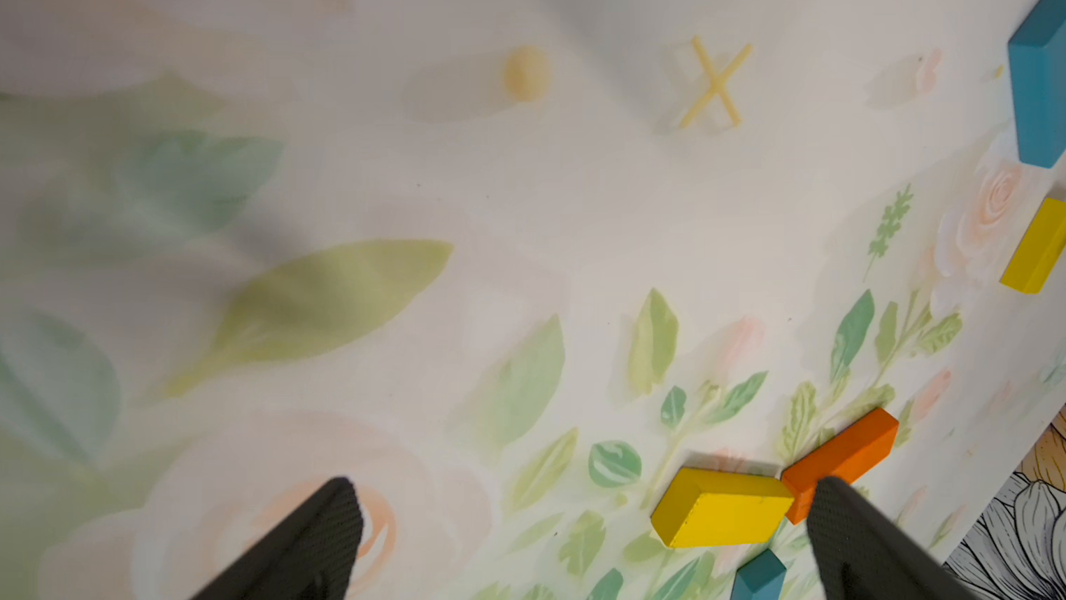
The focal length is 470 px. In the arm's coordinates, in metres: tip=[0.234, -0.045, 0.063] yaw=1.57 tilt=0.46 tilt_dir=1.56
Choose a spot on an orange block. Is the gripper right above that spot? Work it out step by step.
Orange block: pixel (850, 455)
Spot straight below the gripper: (506, 337)
Gap right in the image ≈ 0.191 m
Gap up in the image ≈ -0.143 m
Image right, in the arm's axes = (cos(yaw), sin(yaw)) = (cos(1.57), sin(1.57)) = (0.001, 1.000)
Image up, in the arm's axes = (-sin(yaw), cos(yaw)) = (-1.000, 0.001)
Move = gap right × image right + gap up × image up = 0.191 × (0.001, 1.000) + (-0.143) × (-1.000, 0.001) = (0.143, 0.191) m
Goal = tip + move = (0.234, -0.045) + (0.143, 0.191) = (0.377, 0.146) m
Length of the move = √(0.143² + 0.191²) = 0.239 m
Lined up (within 0.02 m)? 0.239 ≥ 0.02, so no
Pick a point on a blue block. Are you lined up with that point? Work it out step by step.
Blue block: pixel (1046, 50)
Spot straight below the gripper: (506, 337)
Gap right in the image ≈ 0.254 m
Gap up in the image ≈ 0.061 m
Image right, in the arm's axes = (cos(yaw), sin(yaw)) = (cos(1.57), sin(1.57)) = (0.001, 1.000)
Image up, in the arm's axes = (-sin(yaw), cos(yaw)) = (-1.000, 0.001)
Move = gap right × image right + gap up × image up = 0.254 × (0.001, 1.000) + 0.061 × (-1.000, 0.001) = (-0.061, 0.254) m
Goal = tip + move = (0.234, -0.045) + (-0.061, 0.254) = (0.173, 0.209) m
Length of the move = √((-0.061)² + 0.254²) = 0.261 m
Lined up (within 0.02 m)? 0.261 ≥ 0.02, so no
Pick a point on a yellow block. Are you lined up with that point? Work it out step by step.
Yellow block: pixel (719, 507)
Spot straight below the gripper: (506, 337)
Gap right in the image ≈ 0.088 m
Gap up in the image ≈ -0.116 m
Image right, in the arm's axes = (cos(yaw), sin(yaw)) = (cos(1.57), sin(1.57)) = (0.001, 1.000)
Image up, in the arm's axes = (-sin(yaw), cos(yaw)) = (-1.000, 0.001)
Move = gap right × image right + gap up × image up = 0.088 × (0.001, 1.000) + (-0.116) × (-1.000, 0.001) = (0.116, 0.088) m
Goal = tip + move = (0.234, -0.045) + (0.116, 0.088) = (0.350, 0.043) m
Length of the move = √(0.116² + 0.088²) = 0.146 m
Lined up (within 0.02 m)? 0.146 ≥ 0.02, so no
